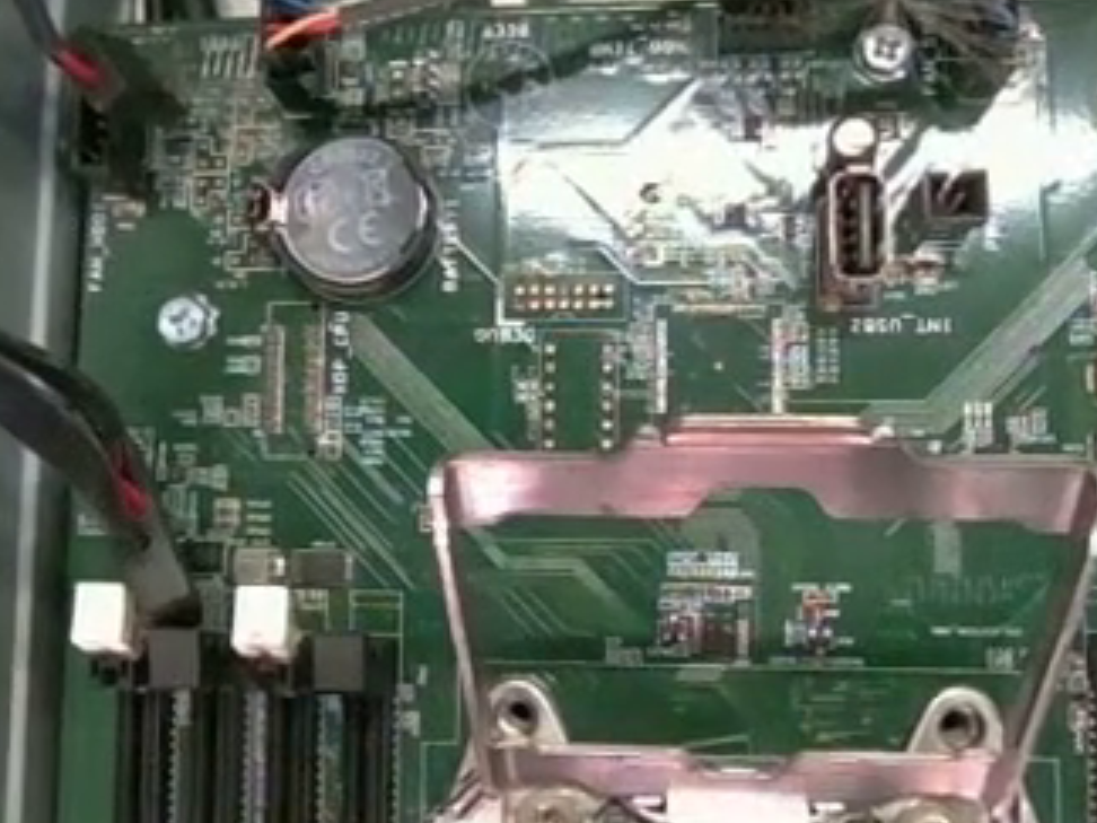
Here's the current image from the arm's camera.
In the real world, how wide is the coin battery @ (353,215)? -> about 0.8 inches
